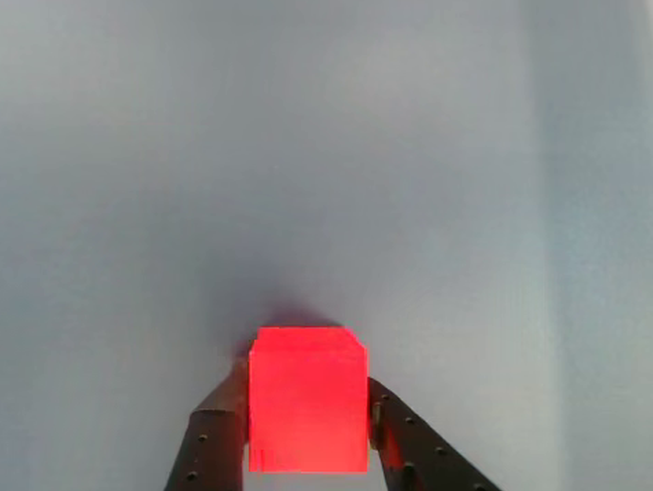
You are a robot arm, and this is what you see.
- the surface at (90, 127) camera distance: 133 mm
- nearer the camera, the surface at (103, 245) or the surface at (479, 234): the surface at (103, 245)
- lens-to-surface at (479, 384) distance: 163 mm
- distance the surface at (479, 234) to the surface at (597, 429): 109 mm
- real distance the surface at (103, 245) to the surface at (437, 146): 154 mm
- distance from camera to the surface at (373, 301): 155 mm
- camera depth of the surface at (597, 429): 172 mm
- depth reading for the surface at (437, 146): 162 mm
